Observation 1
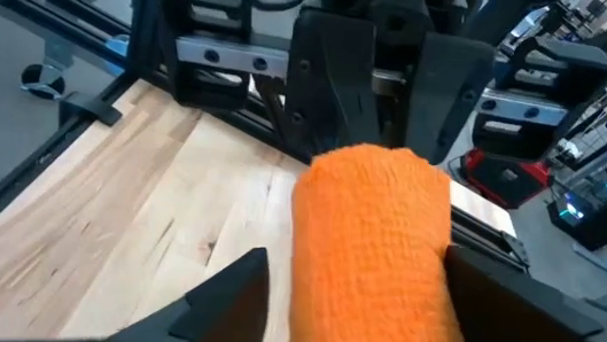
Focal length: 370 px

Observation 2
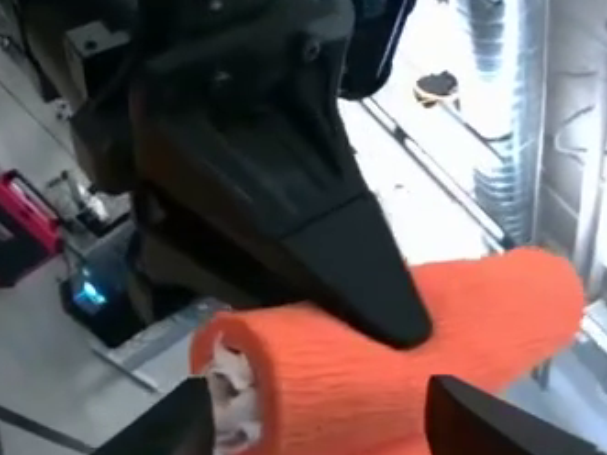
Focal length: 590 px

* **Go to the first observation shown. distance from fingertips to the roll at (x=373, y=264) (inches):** 0.7
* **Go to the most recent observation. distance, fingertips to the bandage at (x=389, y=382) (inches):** 0.9
